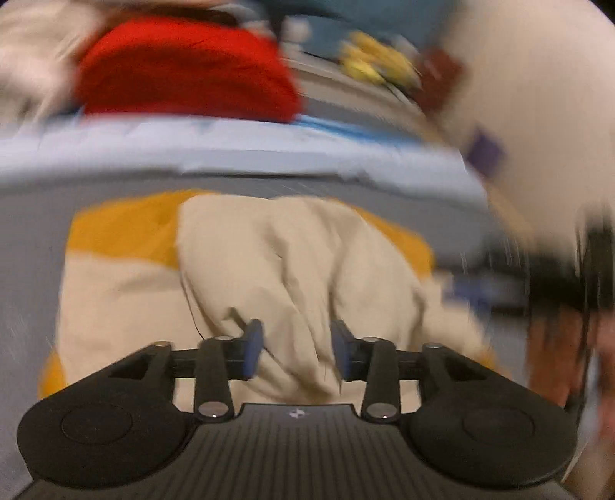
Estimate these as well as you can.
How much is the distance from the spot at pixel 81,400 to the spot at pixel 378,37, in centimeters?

212.4 cm

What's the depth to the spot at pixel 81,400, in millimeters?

50 mm

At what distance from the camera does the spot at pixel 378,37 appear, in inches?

57.1 in

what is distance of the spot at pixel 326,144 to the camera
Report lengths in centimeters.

69.3 cm

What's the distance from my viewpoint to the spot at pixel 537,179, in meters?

1.000 m

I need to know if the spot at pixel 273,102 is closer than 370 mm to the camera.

No

